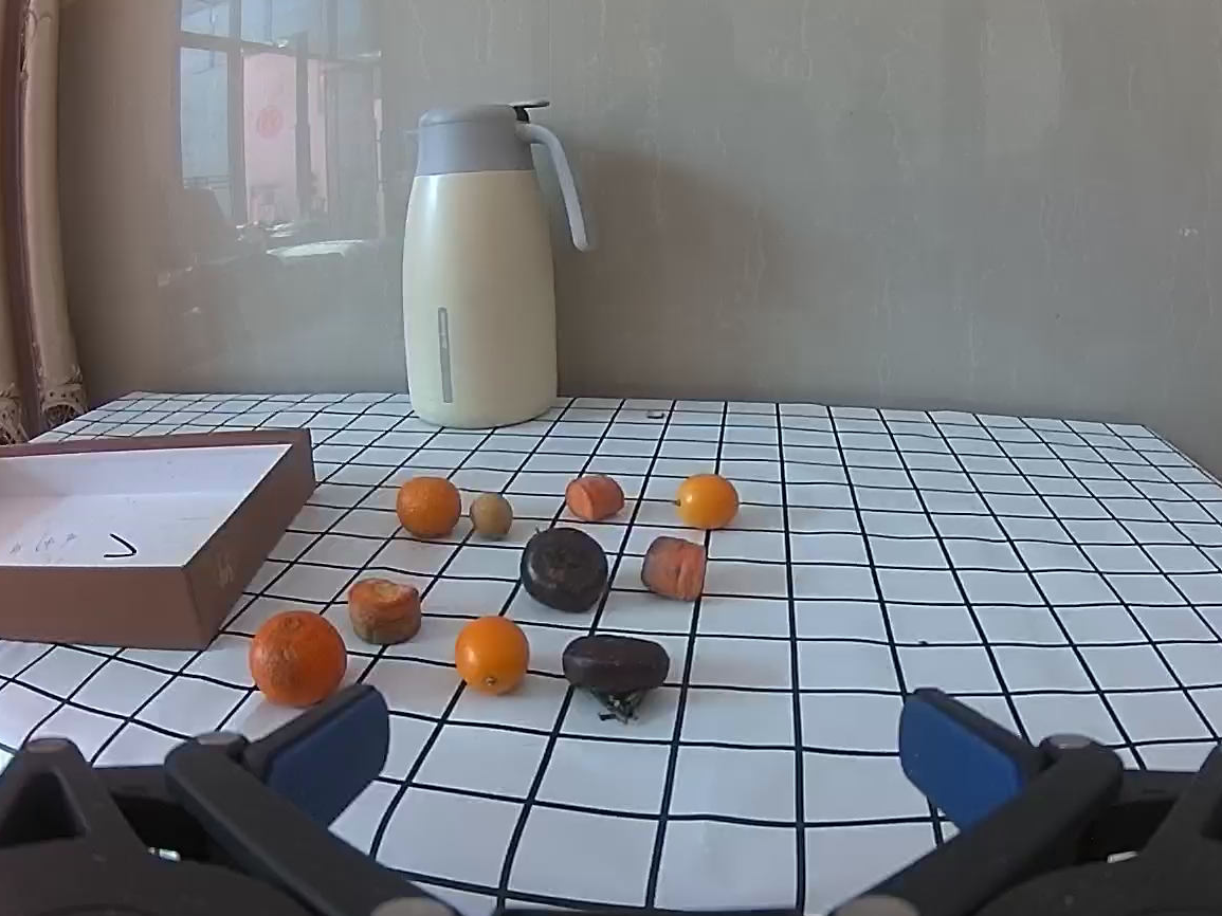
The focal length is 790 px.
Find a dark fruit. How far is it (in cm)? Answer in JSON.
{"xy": [563, 564], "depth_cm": 37.8}
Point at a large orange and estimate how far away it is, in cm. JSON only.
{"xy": [298, 655], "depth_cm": 29.5}
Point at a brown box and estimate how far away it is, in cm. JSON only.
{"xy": [29, 539], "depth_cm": 43.3}
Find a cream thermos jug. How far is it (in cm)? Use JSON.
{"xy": [475, 244], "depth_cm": 59.5}
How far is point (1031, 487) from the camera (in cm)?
53.3
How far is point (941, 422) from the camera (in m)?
0.672
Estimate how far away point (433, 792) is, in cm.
26.4
